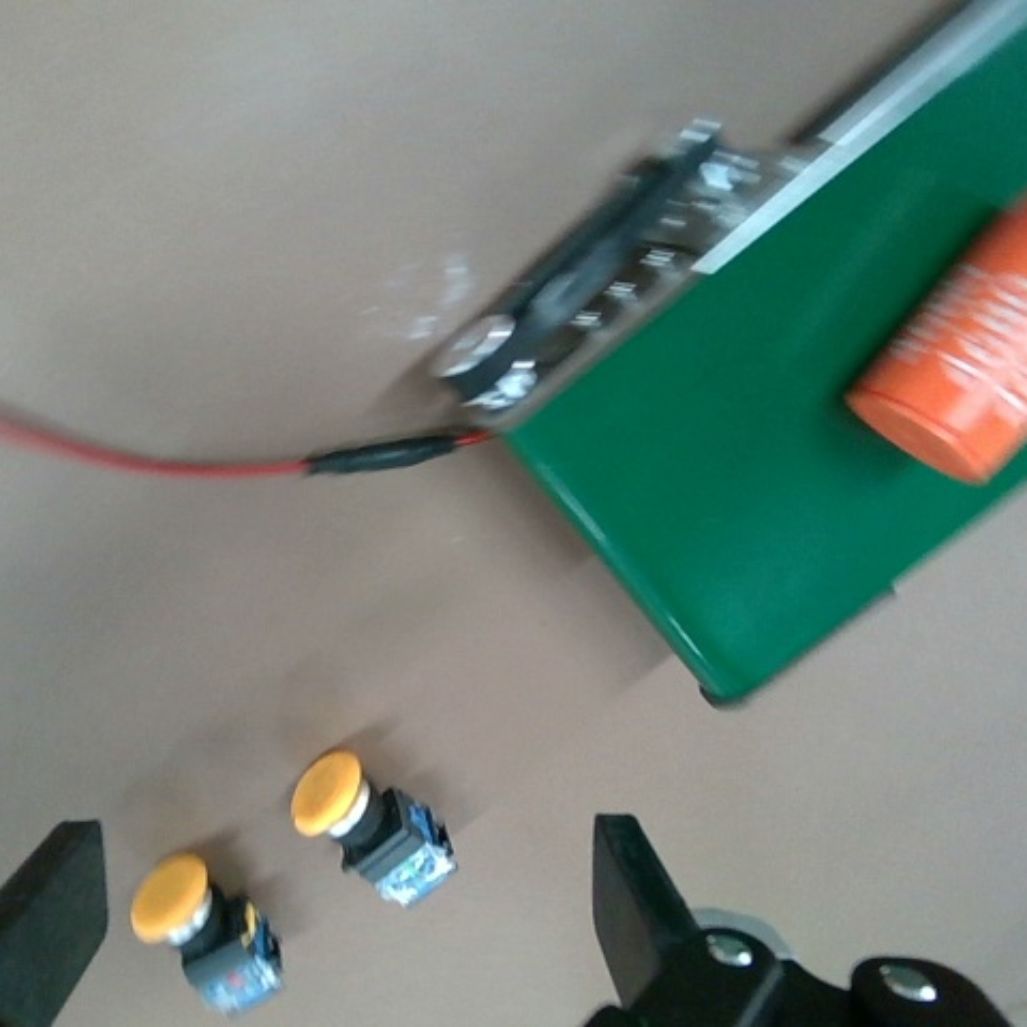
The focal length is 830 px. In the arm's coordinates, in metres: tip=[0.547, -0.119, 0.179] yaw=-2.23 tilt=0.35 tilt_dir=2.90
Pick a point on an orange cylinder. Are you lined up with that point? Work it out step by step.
Orange cylinder: at (987, 358)
Spot straight below the gripper: (312, 496)
Offset right in the image ~ 0.205 m
Offset up in the image ~ 0.067 m
Image right, in the arm's axes = (cos(yaw), sin(yaw)) = (cos(-2.23), sin(-2.23)) = (-0.612, -0.790)
Image up, in the arm's axes = (-sin(yaw), cos(yaw)) = (0.790, -0.612)
Move = offset right * image right + offset up * image up = 0.205 * (-0.612, -0.790) + 0.067 * (0.790, -0.612) = (-0.073, -0.203) m
New position = tip + move = (0.547, -0.119) + (-0.073, -0.203) = (0.474, -0.322) m
Length of the move = sqrt((-0.073)**2 + (-0.203)**2) = 0.216 m
Lined up (within 0.02 m)? 0.216 >= 0.02, so no
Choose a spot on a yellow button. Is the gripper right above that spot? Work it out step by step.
Yellow button: at (326, 792)
Spot straight below the gripper: (312, 496)
Offset right in the image ~ -0.002 m
Offset up in the image ~ -0.129 m
Image right, in the arm's axes = (cos(yaw), sin(yaw)) = (cos(-2.23), sin(-2.23)) = (-0.612, -0.790)
Image up, in the arm's axes = (-sin(yaw), cos(yaw)) = (0.790, -0.612)
Move = offset right * image right + offset up * image up = -0.002 * (-0.612, -0.790) + (-0.129) * (0.790, -0.612) = (-0.101, 0.081) m
New position = tip + move = (0.547, -0.119) + (-0.101, 0.081) = (0.446, -0.038) m
Length of the move = sqrt((-0.101)**2 + 0.081**2) = 0.129 m
Lined up (within 0.02 m)? 0.129 >= 0.02, so no
